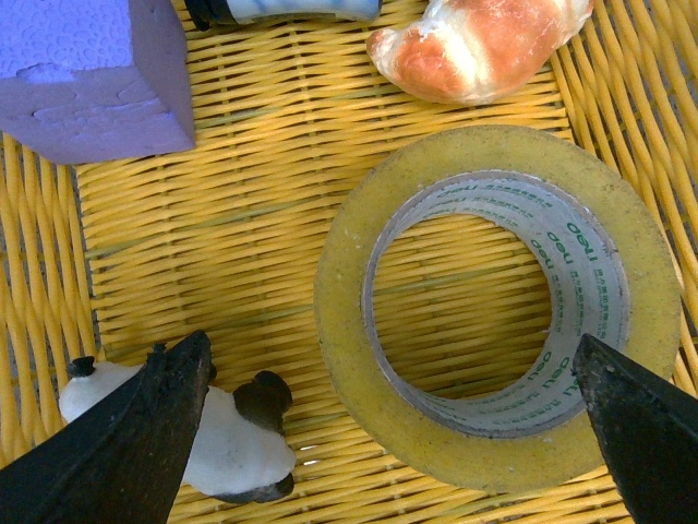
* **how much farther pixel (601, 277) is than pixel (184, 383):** 5.6 cm
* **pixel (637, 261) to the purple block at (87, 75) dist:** 17.6 cm
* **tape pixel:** (347, 328)
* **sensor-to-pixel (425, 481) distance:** 17.0 cm
